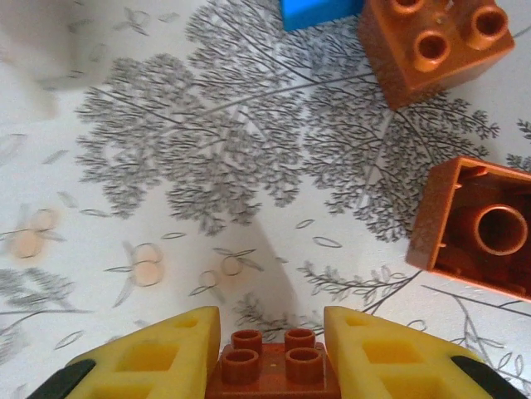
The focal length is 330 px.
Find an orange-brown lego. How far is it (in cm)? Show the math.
Location: (470, 238)
Edges: (467, 281), (499, 165)
Size in pixels = sqrt((499 - 467)^2 + (281 - 165)^2) = 120 px
Physical size: about 3.1 cm
Depth = focal length * physical size / size in pixels = 330 * 3.1 / 120 = 8.5 cm
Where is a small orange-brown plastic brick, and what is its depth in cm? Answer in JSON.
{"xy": [297, 371], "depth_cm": 7.5}
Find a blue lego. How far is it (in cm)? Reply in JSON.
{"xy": [301, 14], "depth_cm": 10.6}
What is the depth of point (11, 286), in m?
0.118
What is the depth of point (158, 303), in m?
0.112
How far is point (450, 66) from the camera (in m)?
0.089
